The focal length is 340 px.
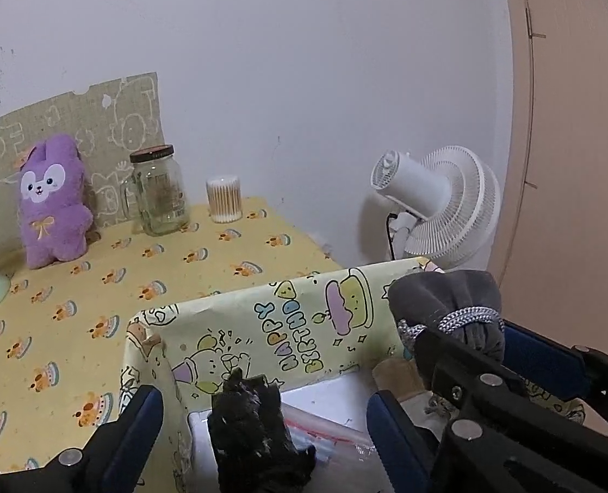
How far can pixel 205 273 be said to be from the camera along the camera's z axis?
1.301ft

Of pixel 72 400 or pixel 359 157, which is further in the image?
pixel 359 157

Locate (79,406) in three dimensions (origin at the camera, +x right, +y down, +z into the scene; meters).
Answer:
(-0.185, 0.127, 0.208)

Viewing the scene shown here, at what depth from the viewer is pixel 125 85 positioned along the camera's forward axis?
1.622ft

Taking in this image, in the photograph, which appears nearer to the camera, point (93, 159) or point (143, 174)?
point (143, 174)

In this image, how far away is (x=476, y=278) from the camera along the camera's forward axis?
0.466ft

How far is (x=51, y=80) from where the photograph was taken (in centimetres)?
41.8

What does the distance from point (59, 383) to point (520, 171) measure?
1.254 meters

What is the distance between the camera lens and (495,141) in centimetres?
96.5

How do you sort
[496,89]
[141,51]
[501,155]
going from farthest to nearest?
[501,155], [496,89], [141,51]

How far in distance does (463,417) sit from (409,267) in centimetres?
15.7

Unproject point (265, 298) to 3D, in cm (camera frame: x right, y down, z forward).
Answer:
(-2.2, 2.9, 18.6)

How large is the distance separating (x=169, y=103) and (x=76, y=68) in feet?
0.643

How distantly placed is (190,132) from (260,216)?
0.721ft

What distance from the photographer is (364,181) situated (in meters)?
0.808

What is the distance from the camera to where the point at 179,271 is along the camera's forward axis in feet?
1.327

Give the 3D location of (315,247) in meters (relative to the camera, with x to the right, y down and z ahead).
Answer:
(0.016, 0.001, 0.458)

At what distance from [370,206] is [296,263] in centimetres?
47.9

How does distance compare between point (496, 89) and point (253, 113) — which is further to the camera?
point (496, 89)

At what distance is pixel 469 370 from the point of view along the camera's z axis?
0.092m

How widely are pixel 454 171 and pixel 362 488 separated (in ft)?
2.184

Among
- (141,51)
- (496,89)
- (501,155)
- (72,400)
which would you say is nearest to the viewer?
(72,400)

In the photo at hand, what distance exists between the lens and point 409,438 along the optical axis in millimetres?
72
